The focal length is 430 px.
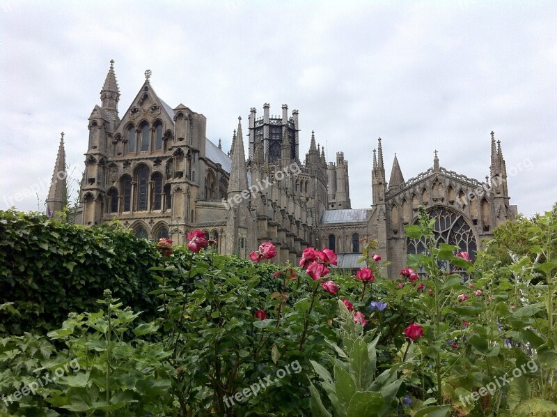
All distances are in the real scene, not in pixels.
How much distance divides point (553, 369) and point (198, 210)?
88.5ft

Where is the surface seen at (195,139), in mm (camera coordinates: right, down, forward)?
(-5864, -4883, 30516)

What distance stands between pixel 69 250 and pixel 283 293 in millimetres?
5502

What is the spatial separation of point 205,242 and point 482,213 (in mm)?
38834

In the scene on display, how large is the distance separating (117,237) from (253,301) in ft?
19.0

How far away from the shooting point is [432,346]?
2.91 meters

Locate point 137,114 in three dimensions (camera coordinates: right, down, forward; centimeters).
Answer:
(-1054, -700, 3238)

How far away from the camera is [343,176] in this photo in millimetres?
77500

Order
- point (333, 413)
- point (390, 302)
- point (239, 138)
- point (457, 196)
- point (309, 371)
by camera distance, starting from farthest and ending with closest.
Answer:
point (457, 196) > point (239, 138) > point (390, 302) > point (309, 371) > point (333, 413)

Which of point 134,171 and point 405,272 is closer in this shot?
point 405,272

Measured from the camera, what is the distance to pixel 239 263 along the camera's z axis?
1130cm

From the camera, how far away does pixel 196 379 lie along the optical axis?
3.37 m

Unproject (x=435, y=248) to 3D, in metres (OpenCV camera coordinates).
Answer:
(1.13, 0.29, 3.12)

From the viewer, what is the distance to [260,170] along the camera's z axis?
110 feet

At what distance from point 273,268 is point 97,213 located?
19754 mm

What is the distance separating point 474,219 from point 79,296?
36.6m

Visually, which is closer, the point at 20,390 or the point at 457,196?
the point at 20,390

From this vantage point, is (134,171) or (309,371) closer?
(309,371)

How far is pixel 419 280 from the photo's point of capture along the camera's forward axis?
4.27 metres

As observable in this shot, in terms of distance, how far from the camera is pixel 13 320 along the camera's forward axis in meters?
6.70

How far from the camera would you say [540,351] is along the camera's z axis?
2766mm

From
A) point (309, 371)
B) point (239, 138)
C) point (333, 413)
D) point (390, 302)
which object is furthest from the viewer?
point (239, 138)

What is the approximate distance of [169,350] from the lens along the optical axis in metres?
3.64
